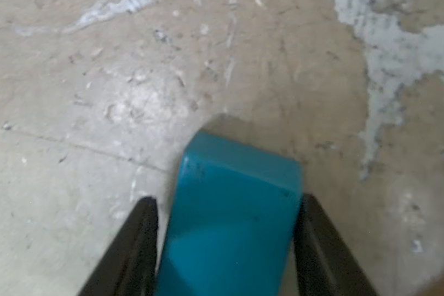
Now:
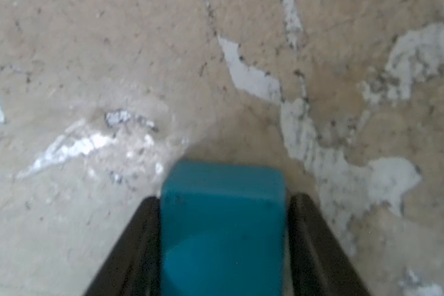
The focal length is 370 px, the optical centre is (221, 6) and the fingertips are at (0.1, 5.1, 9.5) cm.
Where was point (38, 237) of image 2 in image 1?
[80, 92]
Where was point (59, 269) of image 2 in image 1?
[99, 124]
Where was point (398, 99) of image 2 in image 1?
out of view
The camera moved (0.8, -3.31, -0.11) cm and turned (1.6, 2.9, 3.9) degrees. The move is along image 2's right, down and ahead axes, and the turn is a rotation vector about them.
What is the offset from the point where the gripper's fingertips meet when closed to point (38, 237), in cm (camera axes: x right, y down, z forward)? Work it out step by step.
In image 1: (80, 92)
Lens distortion: small
With the camera's turn undone = (80, 92) rotated by (-1.6, -2.9, -3.9) degrees = (64, 115)
Parallax in y = 115 - 237 = -122 px
Pixels from centre = 115 - 6 = 109 px
Depth = (focal length * move down - pixels from centre * move ahead) / parallax = (370 * (-3.31) - 109 * (-0.11)) / (-122) = (-1224.7 - (-11.99)) / (-122) = -1212.71 / (-122) = 9.9 cm
Right of the camera ≈ -4.9 cm
Down from the camera ≈ 5.8 cm
Offset = (right, down, depth) - fingertips = (-4.9, 5.8, 9.9) - (0.1, 5.1, 9.5) = (-5.0, 0.7, 0.4) cm
Is that point where the fingertips would close? no
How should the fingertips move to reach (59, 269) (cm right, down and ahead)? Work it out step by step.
In image 1: (99, 124)
Lens distortion: small
With the camera's turn undone = (99, 124) rotated by (-1.6, -2.9, -3.9) degrees = (86, 147)
Parallax in y = 147 - 269 = -122 px
Pixels from centre = 147 - 6 = 141 px
Depth = (focal length * move down - pixels from centre * move ahead) / parallax = (370 * (-3.31) - 141 * (-0.11)) / (-122) = (-1224.7 - (-15.51)) / (-122) = -1209.19 / (-122) = 9.9 cm
Right of the camera ≈ -4.3 cm
Down from the camera ≈ 6.5 cm
Offset = (right, down, depth) - fingertips = (-4.3, 6.5, 9.9) - (0.1, 5.1, 9.5) = (-4.4, 1.4, 0.4) cm
Is that point where the fingertips would close? maybe
